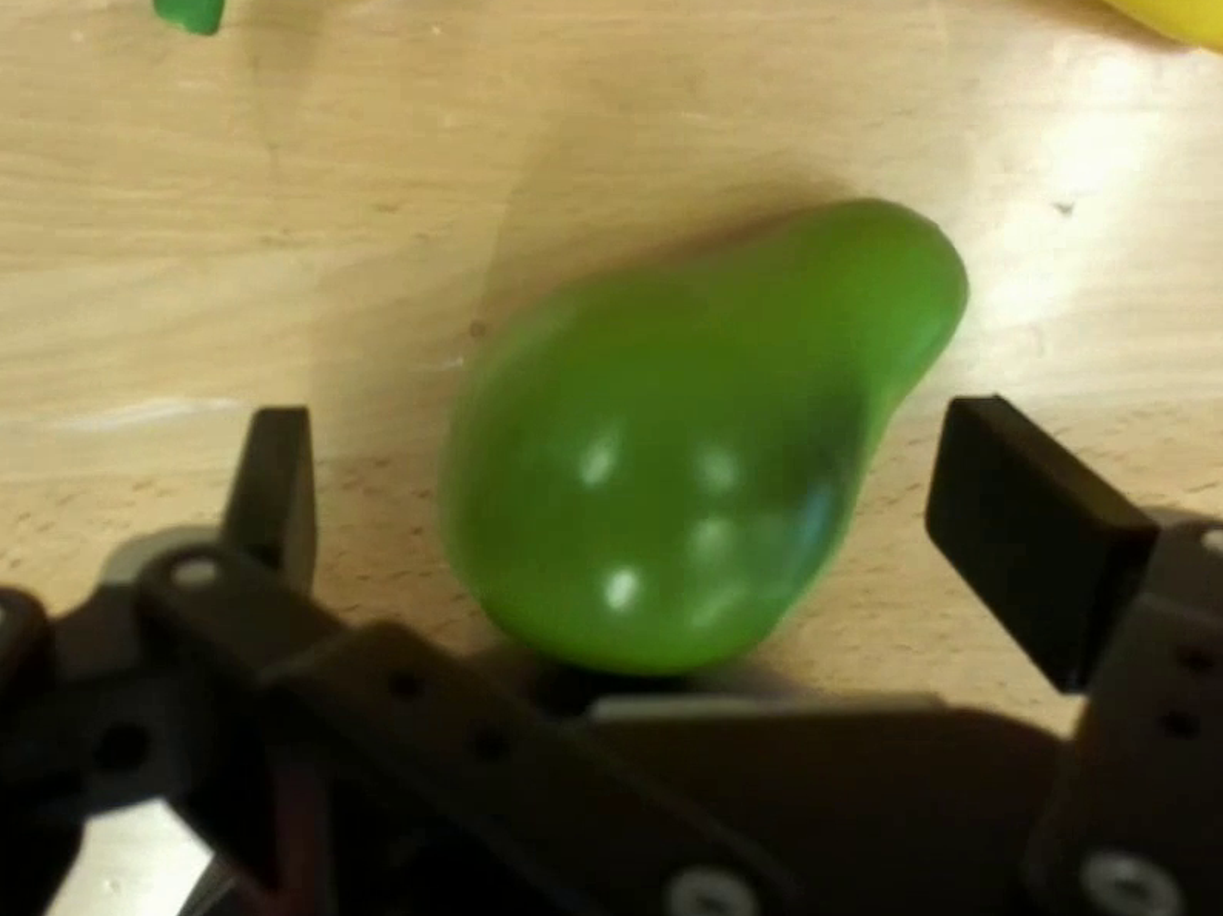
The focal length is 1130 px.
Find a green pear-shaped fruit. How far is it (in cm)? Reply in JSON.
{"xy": [684, 394], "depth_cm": 16.5}
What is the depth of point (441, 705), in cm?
8.5
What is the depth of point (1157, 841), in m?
0.071
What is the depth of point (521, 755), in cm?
7.9
